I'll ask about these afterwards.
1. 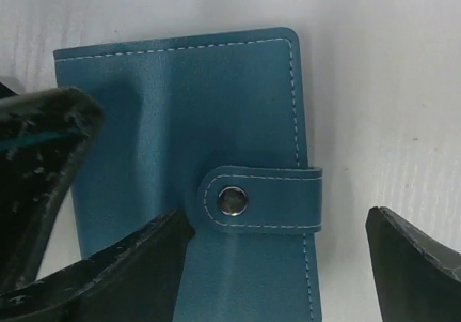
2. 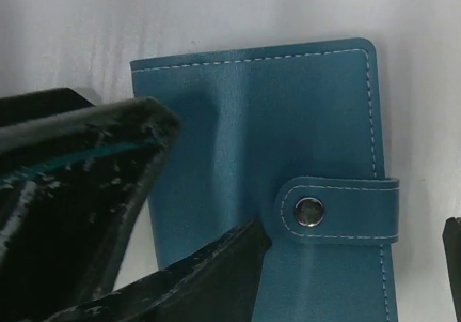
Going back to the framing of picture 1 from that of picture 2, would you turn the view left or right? right
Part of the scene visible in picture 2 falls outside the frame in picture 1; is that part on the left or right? left
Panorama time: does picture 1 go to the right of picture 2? yes
